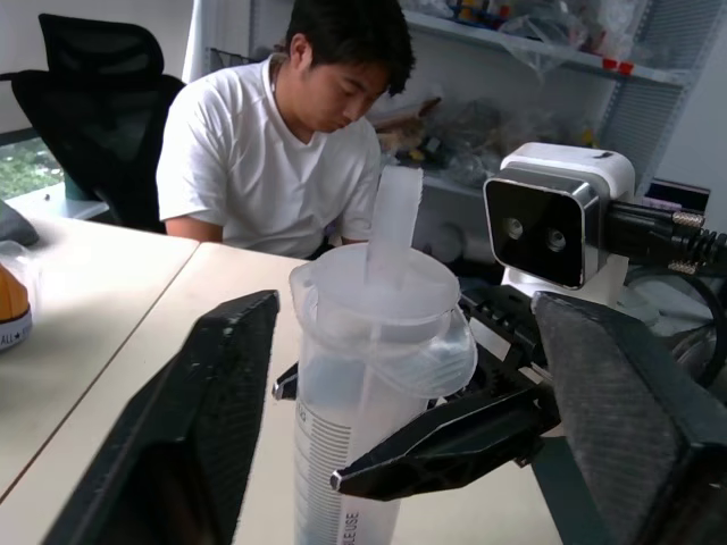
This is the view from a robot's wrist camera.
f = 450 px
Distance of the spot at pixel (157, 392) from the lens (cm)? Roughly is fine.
6 cm

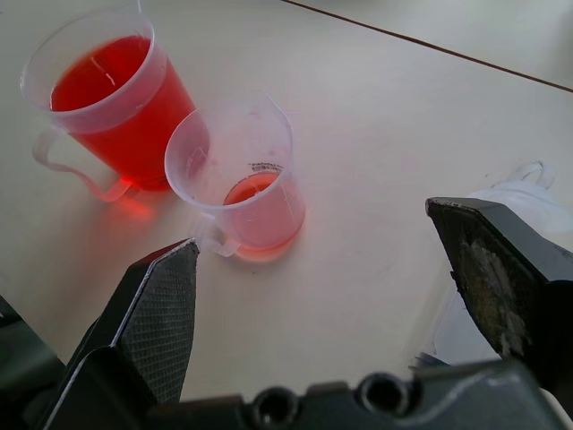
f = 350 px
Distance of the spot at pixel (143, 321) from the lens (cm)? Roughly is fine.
7 cm

